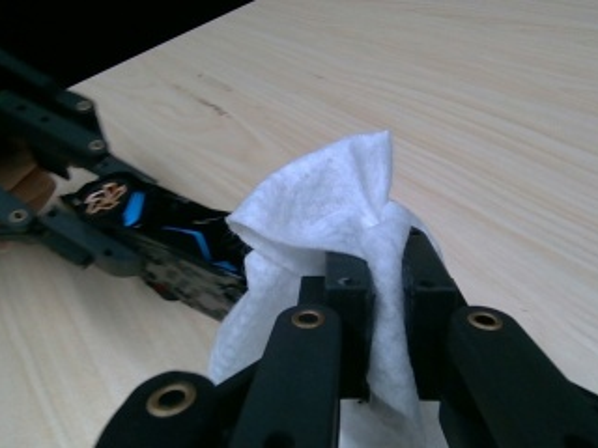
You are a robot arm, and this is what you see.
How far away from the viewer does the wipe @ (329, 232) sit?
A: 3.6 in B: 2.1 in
A: 3.6 in
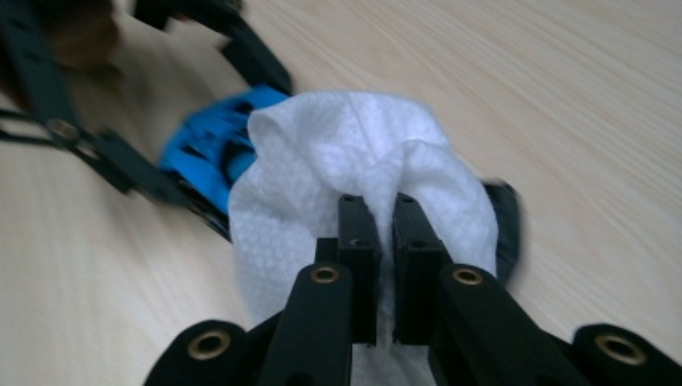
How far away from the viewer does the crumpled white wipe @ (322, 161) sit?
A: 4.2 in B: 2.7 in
A: 4.2 in
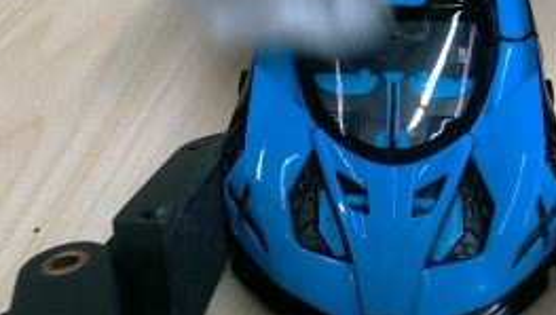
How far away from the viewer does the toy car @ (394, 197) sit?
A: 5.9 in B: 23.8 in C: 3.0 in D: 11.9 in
C: 3.0 in
